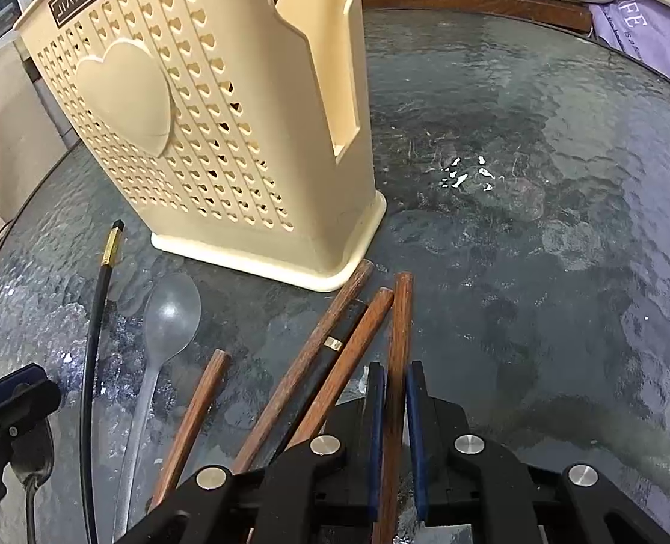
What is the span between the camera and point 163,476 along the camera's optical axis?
11.7cm

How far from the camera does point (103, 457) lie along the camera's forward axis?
0.132 metres

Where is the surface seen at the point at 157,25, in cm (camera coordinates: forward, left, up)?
(7.5, 5.1, 6.5)

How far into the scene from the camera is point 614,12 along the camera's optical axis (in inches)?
14.90

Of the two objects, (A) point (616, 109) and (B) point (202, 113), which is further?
(A) point (616, 109)

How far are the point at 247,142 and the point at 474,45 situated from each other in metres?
0.331

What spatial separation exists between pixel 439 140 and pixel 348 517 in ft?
0.682

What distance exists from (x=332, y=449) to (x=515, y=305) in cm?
9.9

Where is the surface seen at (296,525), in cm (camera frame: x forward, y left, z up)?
(5.3, 0.8, -4.3)

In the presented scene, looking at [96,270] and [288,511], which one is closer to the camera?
[288,511]

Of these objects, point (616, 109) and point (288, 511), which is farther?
point (616, 109)

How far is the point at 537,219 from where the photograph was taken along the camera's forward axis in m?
0.160

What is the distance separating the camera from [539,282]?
0.140m

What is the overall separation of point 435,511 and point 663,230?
0.615 feet

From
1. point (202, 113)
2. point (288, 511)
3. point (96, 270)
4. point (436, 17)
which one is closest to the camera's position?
point (288, 511)

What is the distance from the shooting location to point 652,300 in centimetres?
12.0

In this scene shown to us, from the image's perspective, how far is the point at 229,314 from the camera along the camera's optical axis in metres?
0.164

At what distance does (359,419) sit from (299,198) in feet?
0.233

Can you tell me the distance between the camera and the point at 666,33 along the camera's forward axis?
31.5 cm

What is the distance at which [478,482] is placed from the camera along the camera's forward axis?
6.2 centimetres

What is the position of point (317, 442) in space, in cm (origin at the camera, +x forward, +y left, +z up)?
(7.8, 0.5, -3.8)

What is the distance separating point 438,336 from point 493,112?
0.582 feet

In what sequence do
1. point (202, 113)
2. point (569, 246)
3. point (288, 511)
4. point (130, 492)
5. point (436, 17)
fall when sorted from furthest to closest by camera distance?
point (436, 17)
point (569, 246)
point (130, 492)
point (202, 113)
point (288, 511)
